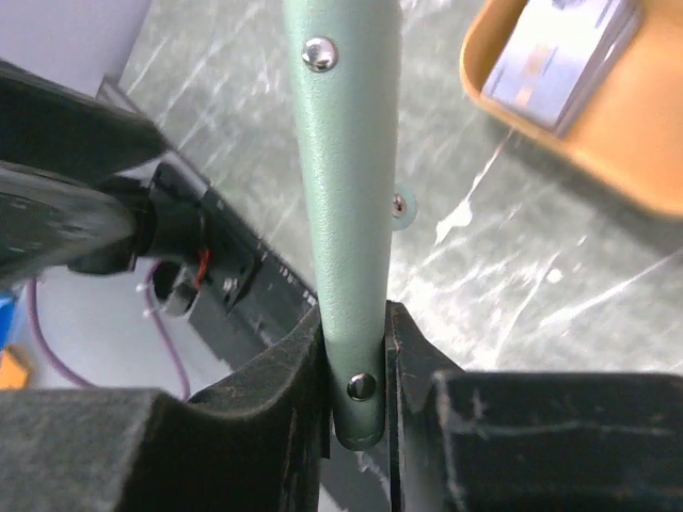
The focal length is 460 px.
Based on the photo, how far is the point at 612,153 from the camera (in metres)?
0.27

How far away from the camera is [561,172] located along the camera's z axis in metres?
0.30

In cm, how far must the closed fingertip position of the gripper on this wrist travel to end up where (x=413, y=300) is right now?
21.4

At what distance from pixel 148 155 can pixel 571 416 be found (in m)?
0.18

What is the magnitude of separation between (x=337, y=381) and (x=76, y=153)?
0.13 meters

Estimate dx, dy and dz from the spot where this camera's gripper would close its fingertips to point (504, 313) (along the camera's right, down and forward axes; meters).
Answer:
(0.106, 0.022, 0.166)

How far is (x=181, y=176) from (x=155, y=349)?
0.650 ft

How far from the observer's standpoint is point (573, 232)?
0.953 ft

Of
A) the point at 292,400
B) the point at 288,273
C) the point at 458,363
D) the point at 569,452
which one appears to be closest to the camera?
the point at 569,452

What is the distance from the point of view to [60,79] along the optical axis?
617 millimetres

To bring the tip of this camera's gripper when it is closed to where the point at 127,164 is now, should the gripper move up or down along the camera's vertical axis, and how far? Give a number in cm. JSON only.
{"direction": "up", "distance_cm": 5.2}

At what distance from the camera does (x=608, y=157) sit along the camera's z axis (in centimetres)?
27.5

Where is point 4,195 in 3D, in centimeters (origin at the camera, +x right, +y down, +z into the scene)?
(-8.5, -1.5, 12.4)

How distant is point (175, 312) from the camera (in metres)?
0.52

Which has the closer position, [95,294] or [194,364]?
[194,364]

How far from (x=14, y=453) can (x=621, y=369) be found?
1.022 ft

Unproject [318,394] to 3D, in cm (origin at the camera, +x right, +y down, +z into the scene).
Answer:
(-0.5, 3.0, 10.3)

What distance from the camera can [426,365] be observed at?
9.0 cm

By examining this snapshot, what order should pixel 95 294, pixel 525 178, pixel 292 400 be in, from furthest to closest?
pixel 95 294
pixel 525 178
pixel 292 400

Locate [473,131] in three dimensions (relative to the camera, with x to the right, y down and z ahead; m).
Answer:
(0.098, -0.092, 0.335)

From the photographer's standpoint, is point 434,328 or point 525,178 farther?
point 434,328

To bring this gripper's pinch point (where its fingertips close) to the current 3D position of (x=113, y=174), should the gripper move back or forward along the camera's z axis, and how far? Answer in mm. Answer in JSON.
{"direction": "forward", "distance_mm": 31}

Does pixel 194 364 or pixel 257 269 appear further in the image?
pixel 194 364

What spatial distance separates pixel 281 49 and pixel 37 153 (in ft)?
1.10

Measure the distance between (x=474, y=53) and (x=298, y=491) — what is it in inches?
11.68

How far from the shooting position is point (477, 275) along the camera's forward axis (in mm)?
328

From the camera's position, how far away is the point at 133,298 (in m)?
0.57
